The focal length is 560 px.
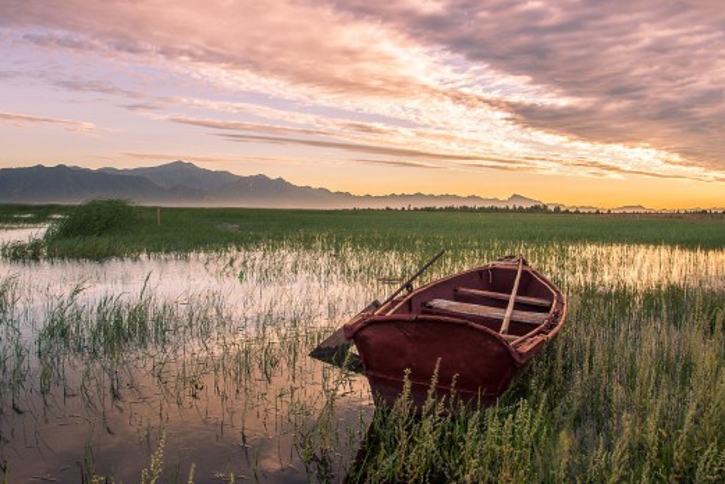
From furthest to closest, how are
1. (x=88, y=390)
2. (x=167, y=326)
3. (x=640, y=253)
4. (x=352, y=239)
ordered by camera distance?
(x=352, y=239) > (x=640, y=253) > (x=167, y=326) > (x=88, y=390)

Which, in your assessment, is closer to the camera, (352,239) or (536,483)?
(536,483)

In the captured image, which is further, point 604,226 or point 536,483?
point 604,226

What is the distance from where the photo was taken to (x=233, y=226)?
130 feet

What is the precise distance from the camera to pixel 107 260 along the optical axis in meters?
21.5

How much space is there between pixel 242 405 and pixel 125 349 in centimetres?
353

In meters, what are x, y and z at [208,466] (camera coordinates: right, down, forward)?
(-1.60, 2.33, 5.99)

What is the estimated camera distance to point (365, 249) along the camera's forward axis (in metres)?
24.9

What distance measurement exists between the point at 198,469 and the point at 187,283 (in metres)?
11.3

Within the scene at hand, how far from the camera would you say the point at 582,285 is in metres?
15.6

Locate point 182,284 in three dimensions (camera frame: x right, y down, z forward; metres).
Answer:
(-5.17, 1.21, 16.36)

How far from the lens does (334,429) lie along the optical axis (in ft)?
22.4

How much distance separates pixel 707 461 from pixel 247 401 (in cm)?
534

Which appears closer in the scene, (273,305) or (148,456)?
(148,456)

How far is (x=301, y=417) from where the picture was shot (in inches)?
280

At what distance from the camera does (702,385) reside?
6.21m

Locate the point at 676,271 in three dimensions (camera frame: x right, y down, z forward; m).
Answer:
(10.62, 1.00, 19.04)

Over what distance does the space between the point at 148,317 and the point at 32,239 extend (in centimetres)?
2043

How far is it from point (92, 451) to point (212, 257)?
16.1 metres

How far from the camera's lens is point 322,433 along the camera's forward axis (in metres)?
6.22

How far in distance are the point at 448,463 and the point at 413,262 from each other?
1527 centimetres

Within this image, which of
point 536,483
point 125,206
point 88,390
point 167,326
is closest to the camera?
point 536,483

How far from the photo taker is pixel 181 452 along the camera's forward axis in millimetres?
6268
